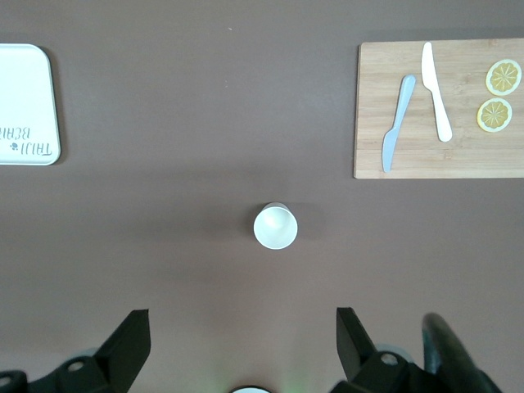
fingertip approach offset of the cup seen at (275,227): 433 millimetres
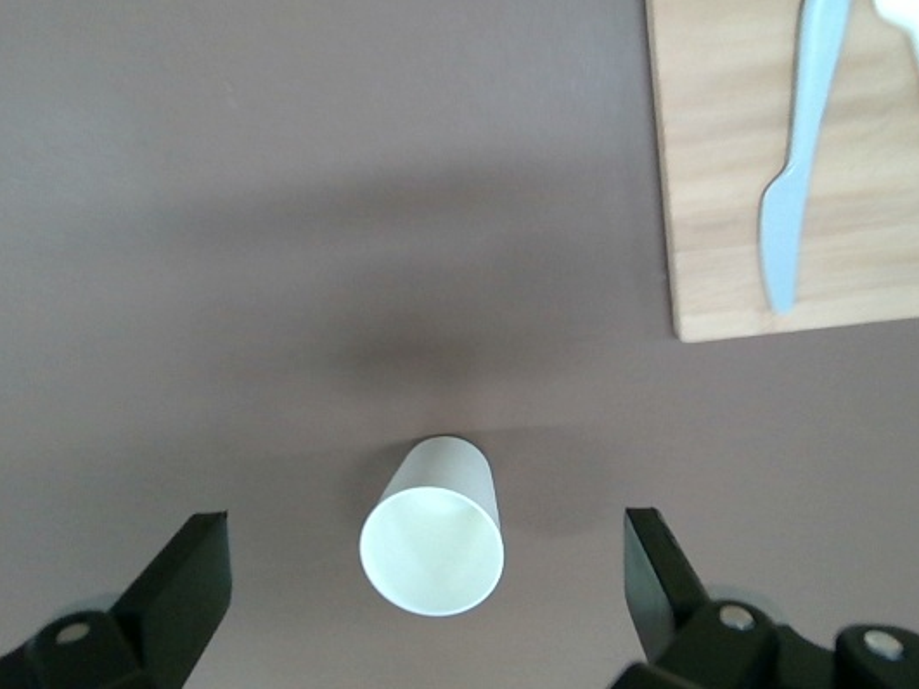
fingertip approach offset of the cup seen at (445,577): 198 millimetres
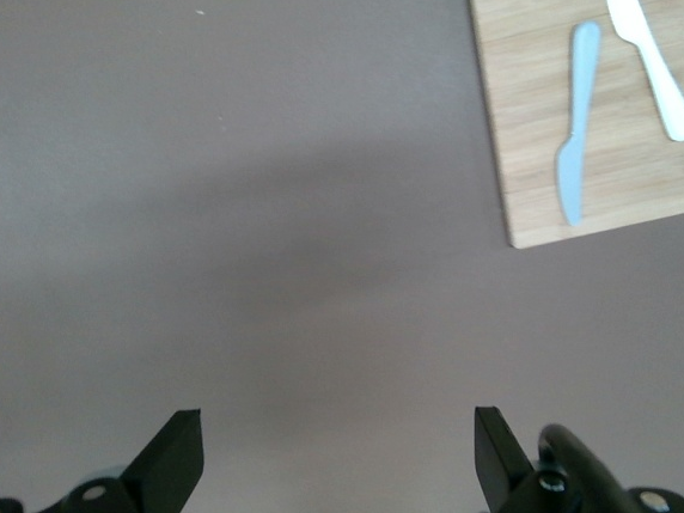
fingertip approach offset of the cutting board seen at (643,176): 268 millimetres
